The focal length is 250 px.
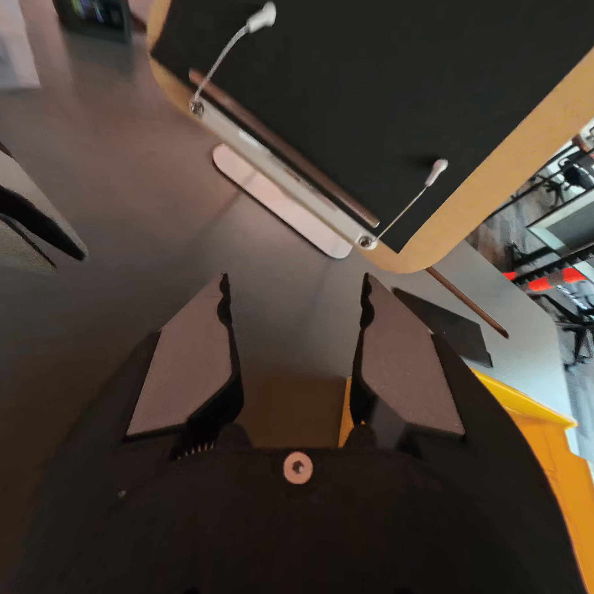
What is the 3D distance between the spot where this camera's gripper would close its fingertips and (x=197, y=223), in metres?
0.18

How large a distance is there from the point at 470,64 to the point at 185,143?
0.30 m

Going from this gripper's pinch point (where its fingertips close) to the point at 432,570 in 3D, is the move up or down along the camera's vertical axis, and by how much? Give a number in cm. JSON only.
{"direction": "down", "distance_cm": 5.6}

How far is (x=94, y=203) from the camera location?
23.8 centimetres

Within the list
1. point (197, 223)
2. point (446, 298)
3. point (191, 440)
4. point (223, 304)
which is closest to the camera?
point (191, 440)

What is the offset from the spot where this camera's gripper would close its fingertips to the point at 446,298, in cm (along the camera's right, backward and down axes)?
(25.1, -26.4, 1.6)

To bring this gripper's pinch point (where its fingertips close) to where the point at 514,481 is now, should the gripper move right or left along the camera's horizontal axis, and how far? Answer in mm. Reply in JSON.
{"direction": "right", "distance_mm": 45}

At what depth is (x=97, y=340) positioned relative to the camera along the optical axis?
19.5cm

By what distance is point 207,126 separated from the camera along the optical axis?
22.0cm

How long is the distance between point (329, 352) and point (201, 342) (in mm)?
212

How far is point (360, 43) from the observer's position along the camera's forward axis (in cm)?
19.7

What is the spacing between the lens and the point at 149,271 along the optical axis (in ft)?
0.77

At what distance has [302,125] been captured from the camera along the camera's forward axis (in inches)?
8.81

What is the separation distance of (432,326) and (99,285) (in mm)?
406

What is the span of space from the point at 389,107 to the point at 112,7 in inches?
14.97

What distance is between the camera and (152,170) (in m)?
0.28

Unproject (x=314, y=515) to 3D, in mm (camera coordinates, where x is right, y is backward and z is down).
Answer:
(3, -43, 38)

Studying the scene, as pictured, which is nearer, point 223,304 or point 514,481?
point 514,481

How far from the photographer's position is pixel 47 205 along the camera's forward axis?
0.13 meters

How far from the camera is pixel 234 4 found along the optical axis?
199mm

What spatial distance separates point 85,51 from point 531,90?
1.585 ft

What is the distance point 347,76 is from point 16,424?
348 mm

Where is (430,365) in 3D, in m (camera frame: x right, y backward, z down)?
(0.041, -0.078, 0.021)

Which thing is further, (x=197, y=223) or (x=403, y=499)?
(x=197, y=223)

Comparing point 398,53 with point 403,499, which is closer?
point 403,499

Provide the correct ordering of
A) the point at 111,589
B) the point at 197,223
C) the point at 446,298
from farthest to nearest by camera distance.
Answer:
the point at 446,298 > the point at 197,223 > the point at 111,589

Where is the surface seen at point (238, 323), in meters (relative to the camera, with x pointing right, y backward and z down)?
(-0.058, -0.249, 0.027)
